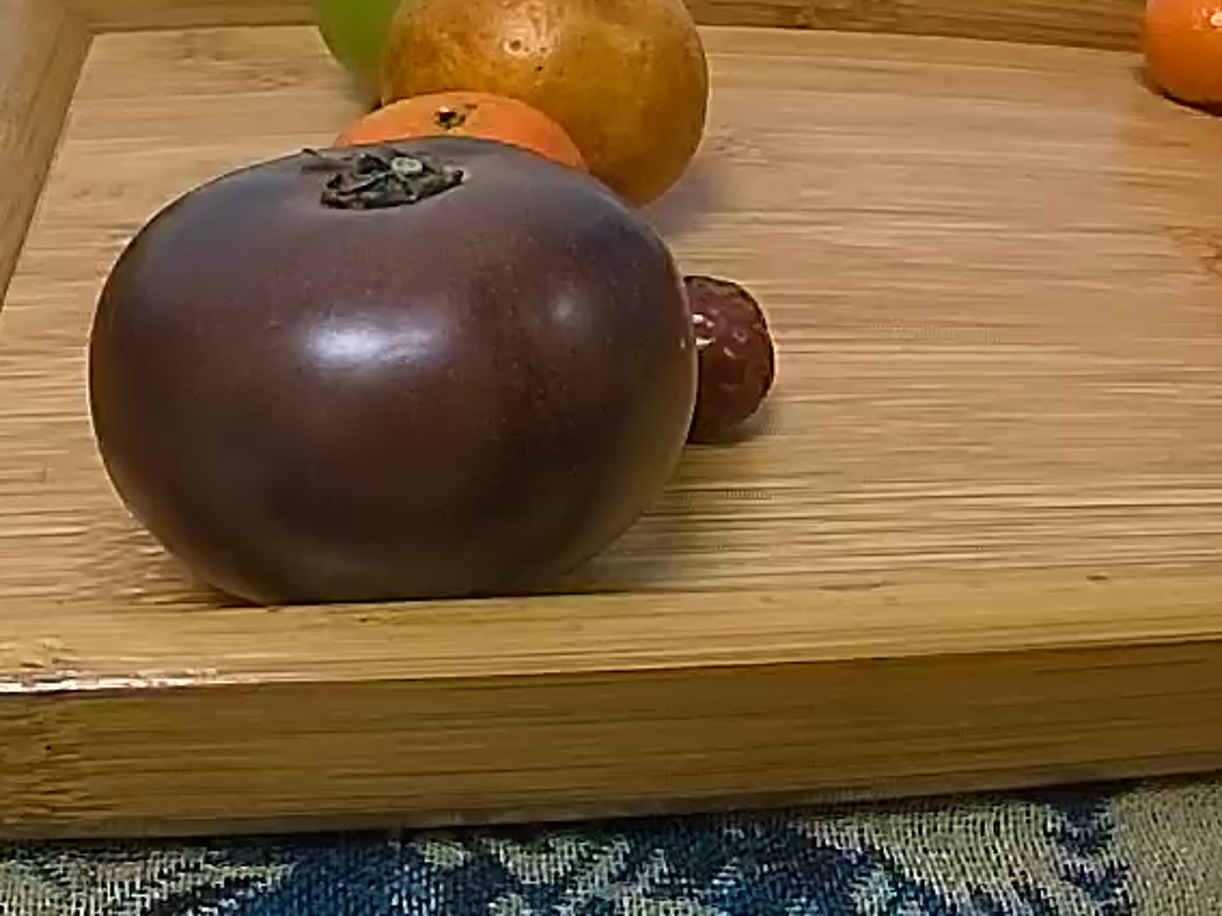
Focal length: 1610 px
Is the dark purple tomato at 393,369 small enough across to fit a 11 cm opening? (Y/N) Y
